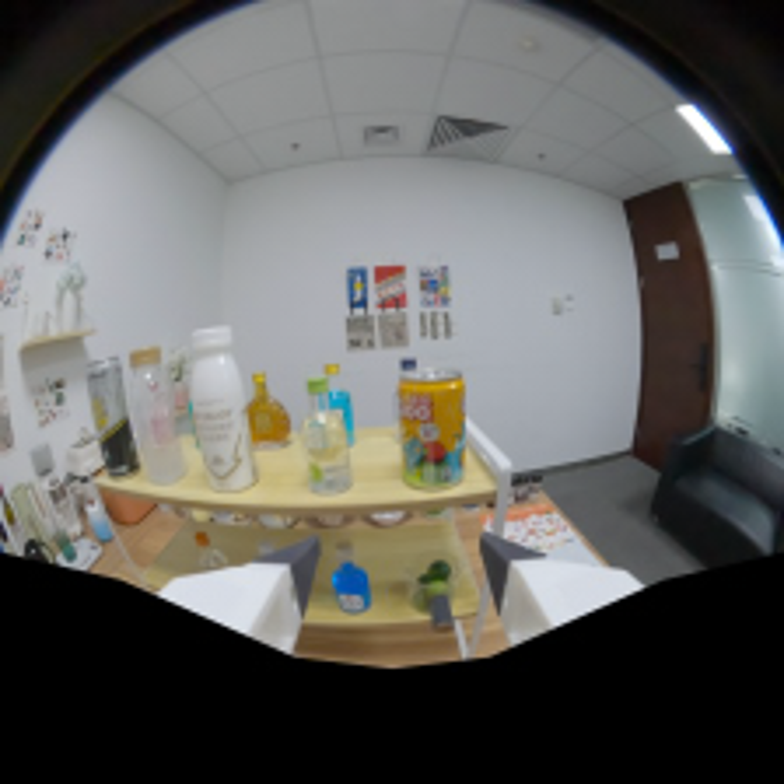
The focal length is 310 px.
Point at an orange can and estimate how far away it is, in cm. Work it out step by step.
Pixel: (432, 400)
Opposite edges: (432, 369), (432, 488)
Size in the image = 488 − 369 = 119 px
True size ≈ 9.6 cm
Distance from the camera = focal length × true size / size in the image = 310 × 9.6 / 119 = 25.0 cm
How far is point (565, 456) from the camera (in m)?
2.273
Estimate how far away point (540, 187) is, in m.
1.825
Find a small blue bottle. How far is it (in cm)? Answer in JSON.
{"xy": [348, 582], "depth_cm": 27.4}
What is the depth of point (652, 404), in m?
2.027
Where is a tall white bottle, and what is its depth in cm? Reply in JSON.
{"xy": [218, 400], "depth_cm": 23.0}
